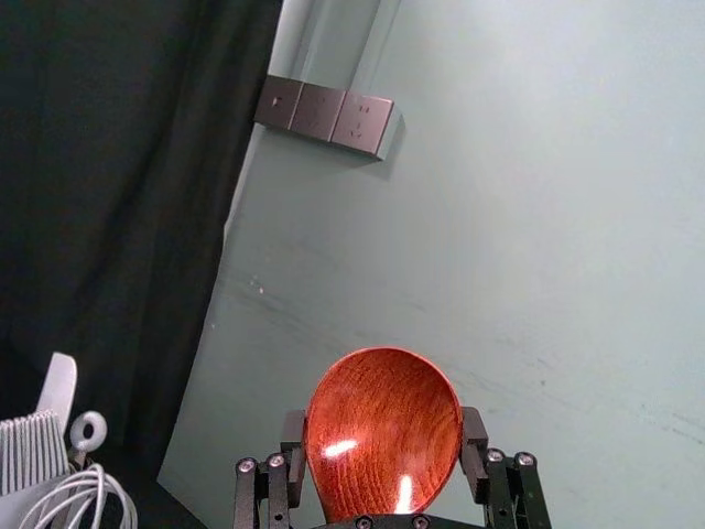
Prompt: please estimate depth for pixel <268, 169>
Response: Approx. 83.9 cm

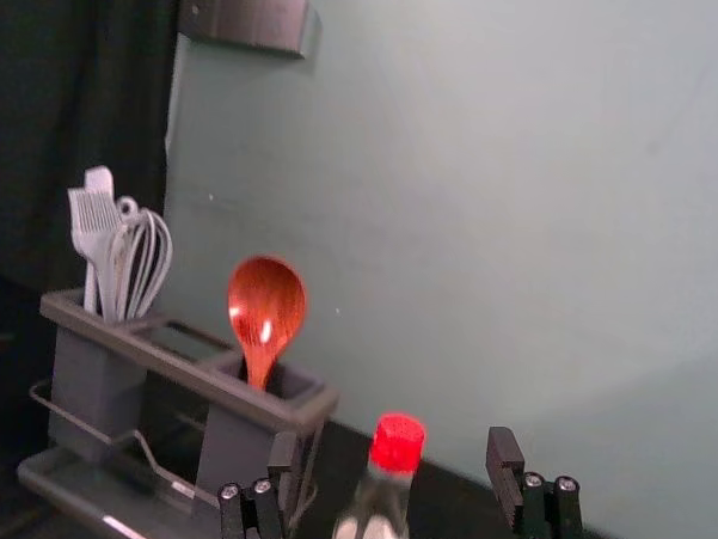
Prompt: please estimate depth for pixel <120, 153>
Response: Approx. 92.4 cm

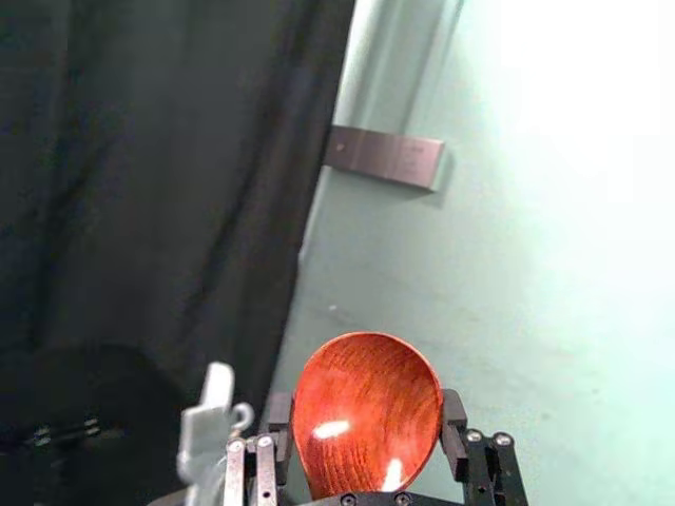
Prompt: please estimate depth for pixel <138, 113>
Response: Approx. 72.2 cm

